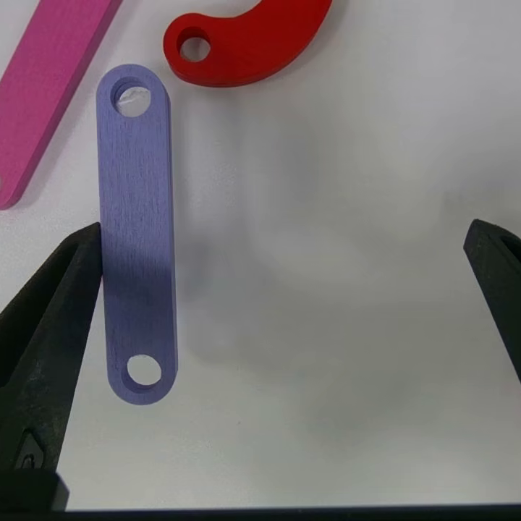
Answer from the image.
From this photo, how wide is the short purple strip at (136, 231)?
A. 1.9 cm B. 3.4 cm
A. 1.9 cm
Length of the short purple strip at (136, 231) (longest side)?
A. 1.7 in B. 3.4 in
B. 3.4 in
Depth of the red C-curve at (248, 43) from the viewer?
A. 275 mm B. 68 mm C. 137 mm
C. 137 mm
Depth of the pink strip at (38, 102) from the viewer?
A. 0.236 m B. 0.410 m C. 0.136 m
C. 0.136 m
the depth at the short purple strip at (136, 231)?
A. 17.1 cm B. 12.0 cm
B. 12.0 cm
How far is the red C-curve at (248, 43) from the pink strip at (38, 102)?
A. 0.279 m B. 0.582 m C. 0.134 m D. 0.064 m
D. 0.064 m
